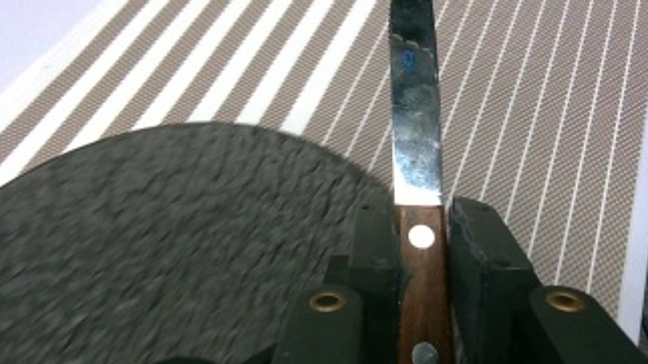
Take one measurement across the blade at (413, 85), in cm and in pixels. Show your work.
True size ≈ 1.1 cm
Endpoints: (393, 86), (437, 85)
Size in the image = √((437 - 393)² + (86 - 85)²) = 44 px
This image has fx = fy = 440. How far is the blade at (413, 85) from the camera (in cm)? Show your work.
Distance from the camera = focal length · true size / size in the image = 440 · 1.1 / 44 = 11.0 cm
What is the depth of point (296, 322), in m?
0.065
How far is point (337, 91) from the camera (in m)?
0.220
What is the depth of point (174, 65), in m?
0.229
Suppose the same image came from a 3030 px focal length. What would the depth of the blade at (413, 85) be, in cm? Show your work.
Distance from the camera = focal length · true size / size in the image = 3030 · 1.1 / 44 = 75.8 cm
